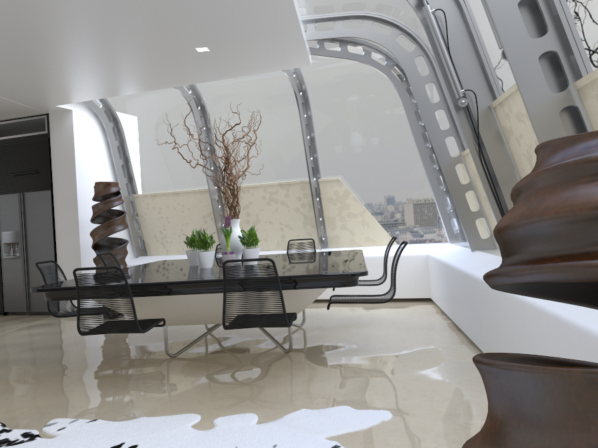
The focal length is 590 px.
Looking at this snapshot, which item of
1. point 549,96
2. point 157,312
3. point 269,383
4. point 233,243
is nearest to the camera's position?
point 549,96

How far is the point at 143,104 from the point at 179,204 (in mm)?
1591

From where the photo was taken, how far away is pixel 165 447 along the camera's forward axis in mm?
3042

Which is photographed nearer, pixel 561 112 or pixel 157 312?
pixel 561 112

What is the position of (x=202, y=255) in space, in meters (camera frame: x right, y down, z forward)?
(-0.88, 0.29, 5.37)

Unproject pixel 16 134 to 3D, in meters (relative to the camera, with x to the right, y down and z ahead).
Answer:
(-4.77, -1.52, 9.88)

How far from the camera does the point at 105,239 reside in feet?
26.6

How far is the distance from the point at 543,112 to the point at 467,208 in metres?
3.11

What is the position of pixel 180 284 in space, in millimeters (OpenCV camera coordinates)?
(-843, 430, 4187)

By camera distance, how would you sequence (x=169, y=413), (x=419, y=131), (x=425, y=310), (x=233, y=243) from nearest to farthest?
1. (x=169, y=413)
2. (x=233, y=243)
3. (x=425, y=310)
4. (x=419, y=131)

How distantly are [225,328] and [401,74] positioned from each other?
15.6 feet

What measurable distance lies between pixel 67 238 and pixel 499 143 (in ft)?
20.4

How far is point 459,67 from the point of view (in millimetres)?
4458

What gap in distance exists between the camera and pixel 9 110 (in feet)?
26.3

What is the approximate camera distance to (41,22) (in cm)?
482

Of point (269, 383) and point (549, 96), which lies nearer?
point (549, 96)

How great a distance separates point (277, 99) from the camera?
26.8ft

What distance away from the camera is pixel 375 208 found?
27.1 ft

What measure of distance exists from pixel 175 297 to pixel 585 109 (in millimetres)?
3102

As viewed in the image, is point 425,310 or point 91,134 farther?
point 91,134

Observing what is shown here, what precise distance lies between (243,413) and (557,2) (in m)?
2.82

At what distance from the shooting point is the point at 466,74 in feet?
14.6

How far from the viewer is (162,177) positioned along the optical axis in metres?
9.15
